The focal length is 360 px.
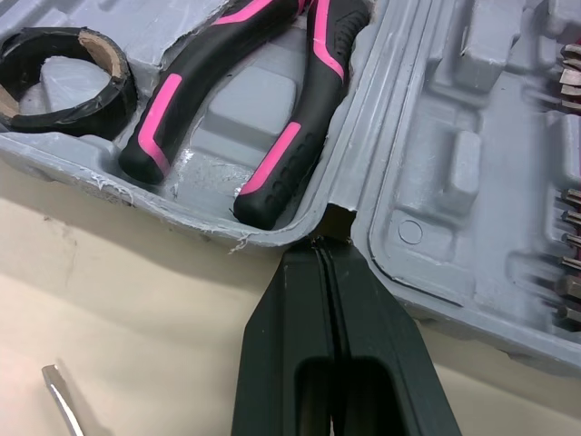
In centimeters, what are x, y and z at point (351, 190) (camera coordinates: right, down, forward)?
(1.6, -0.7, 9.1)

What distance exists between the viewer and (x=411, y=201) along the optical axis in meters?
0.104

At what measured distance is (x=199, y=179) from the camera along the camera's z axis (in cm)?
10.2

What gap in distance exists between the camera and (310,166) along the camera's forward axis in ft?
0.328

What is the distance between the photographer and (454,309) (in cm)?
8.1

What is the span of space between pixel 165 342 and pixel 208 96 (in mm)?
76

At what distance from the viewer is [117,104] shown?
10.3 centimetres

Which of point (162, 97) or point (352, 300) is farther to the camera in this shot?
point (162, 97)

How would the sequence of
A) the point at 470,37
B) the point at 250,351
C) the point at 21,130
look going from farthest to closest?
the point at 470,37
the point at 21,130
the point at 250,351

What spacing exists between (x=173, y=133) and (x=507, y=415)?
0.399ft

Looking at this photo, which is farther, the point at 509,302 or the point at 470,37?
the point at 470,37

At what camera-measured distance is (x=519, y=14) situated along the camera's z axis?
0.430ft

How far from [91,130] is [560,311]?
0.142 meters

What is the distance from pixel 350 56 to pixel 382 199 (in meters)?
0.052

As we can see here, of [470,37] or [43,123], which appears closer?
[43,123]

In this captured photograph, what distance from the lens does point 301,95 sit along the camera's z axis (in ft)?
0.347

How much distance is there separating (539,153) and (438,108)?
0.038 m

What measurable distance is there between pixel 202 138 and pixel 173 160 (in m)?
0.012

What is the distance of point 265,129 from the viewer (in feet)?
0.352

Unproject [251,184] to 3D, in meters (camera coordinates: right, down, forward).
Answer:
(-0.010, -0.009, 0.090)

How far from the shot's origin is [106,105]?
3.97 inches

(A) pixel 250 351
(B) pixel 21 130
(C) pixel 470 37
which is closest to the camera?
(A) pixel 250 351

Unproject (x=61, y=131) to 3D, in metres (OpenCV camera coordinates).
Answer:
(-0.061, -0.024, 0.096)
